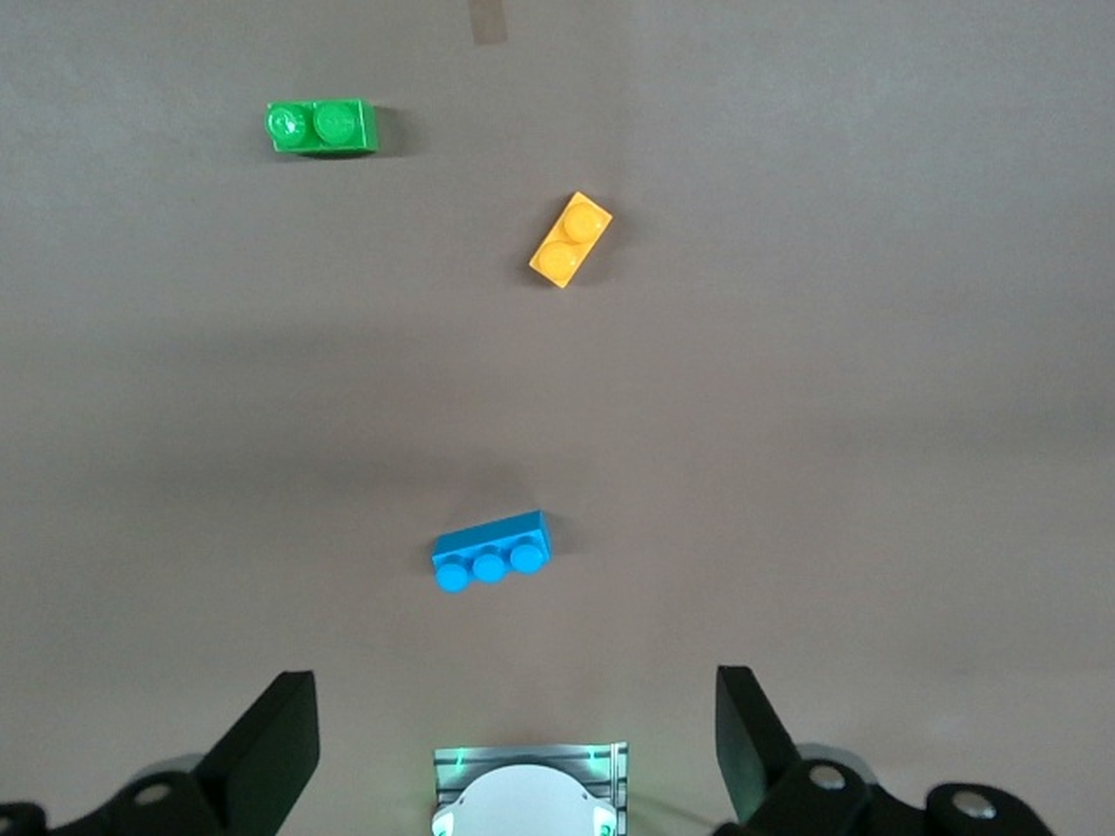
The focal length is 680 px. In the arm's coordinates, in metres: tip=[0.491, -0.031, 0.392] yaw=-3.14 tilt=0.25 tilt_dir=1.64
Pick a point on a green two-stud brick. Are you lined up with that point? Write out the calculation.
Green two-stud brick: at (326, 126)
Going straight down, the gripper lands at: (539, 336)
Error right in the picture ≈ -0.136 m
Error up in the picture ≈ 0.155 m
Picture right, in the arm's axes = (cos(yaw), sin(yaw)) = (cos(-3.14), sin(-3.14)) = (-1.000, -0.002)
Picture up, in the arm's axes = (-sin(yaw), cos(yaw)) = (0.002, -1.000)
Move = error right × picture right + error up × picture up = -0.136 × (-1.000, -0.002) + 0.155 × (0.002, -1.000) = (0.136, -0.155) m
Goal = tip + move = (0.491, -0.031) + (0.136, -0.155) = (0.627, -0.186) m
Distance to move = √(0.136² + (-0.155)²) = 0.206 m
Lined up (within 0.02 m)? 0.206 ≥ 0.02, so no
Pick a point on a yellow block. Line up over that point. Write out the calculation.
Yellow block: at (582, 222)
Going straight down, the gripper lands at: (539, 336)
Error right in the picture ≈ 0.033 m
Error up in the picture ≈ 0.090 m
Picture right, in the arm's axes = (cos(yaw), sin(yaw)) = (cos(-3.14), sin(-3.14)) = (-1.000, -0.002)
Picture up, in the arm's axes = (-sin(yaw), cos(yaw)) = (0.002, -1.000)
Move = error right × picture right + error up × picture up = 0.033 × (-1.000, -0.002) + 0.090 × (0.002, -1.000) = (-0.033, -0.090) m
Goal = tip + move = (0.491, -0.031) + (-0.033, -0.090) = (0.458, -0.121) m
Distance to move = √((-0.033)² + (-0.090)²) = 0.096 m
Already lined up (within 0.02 m)? 0.096 ≥ 0.02, so no
